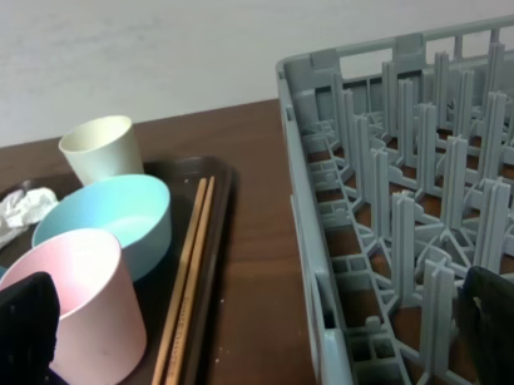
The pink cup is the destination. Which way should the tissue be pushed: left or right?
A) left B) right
B)

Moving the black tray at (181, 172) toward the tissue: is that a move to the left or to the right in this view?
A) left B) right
A)

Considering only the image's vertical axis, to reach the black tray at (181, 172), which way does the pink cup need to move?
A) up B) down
A)

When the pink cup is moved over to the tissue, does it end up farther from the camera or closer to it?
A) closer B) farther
B)

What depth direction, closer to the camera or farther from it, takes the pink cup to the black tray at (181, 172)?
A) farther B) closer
A)

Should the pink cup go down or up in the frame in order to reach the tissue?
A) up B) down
A)

